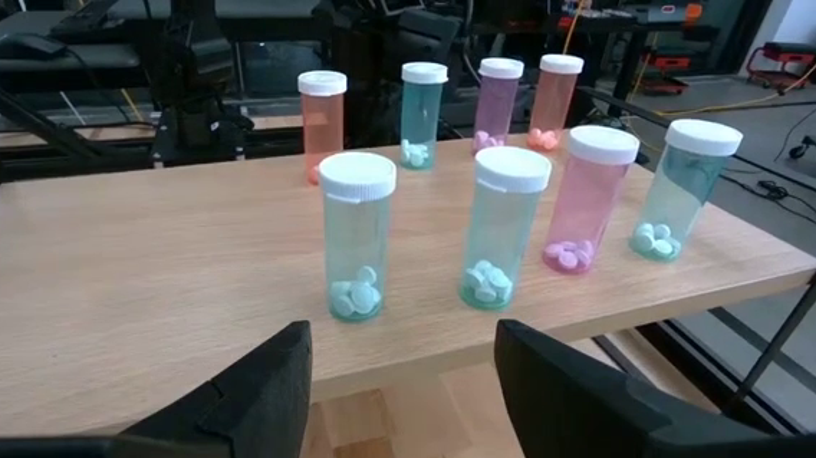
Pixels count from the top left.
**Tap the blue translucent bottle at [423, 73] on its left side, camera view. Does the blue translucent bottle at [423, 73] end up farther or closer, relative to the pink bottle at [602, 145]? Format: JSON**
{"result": "closer"}

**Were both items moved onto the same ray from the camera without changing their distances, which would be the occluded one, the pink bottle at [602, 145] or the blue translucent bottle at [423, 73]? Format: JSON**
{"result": "the blue translucent bottle"}

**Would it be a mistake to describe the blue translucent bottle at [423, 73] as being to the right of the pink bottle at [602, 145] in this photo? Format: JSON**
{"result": "yes"}

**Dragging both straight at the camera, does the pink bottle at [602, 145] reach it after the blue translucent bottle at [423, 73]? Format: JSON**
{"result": "no"}

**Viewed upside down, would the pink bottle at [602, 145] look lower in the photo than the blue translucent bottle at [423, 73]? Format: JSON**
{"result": "no"}

